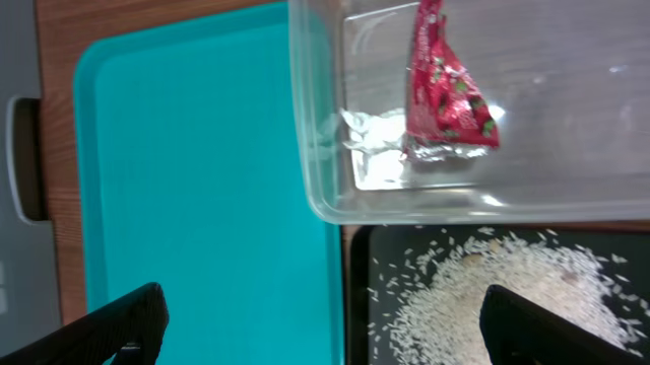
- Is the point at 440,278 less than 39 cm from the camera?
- Yes
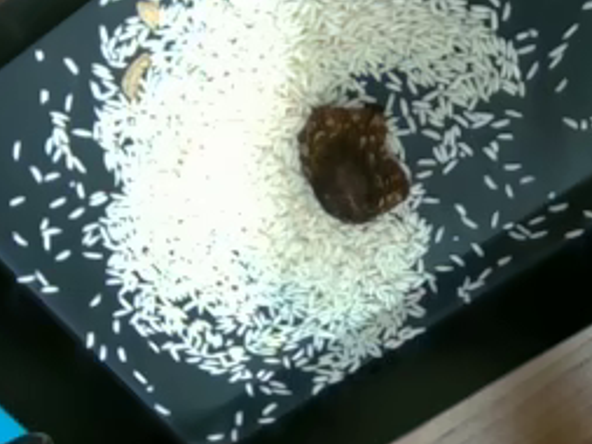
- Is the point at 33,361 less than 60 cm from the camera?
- Yes
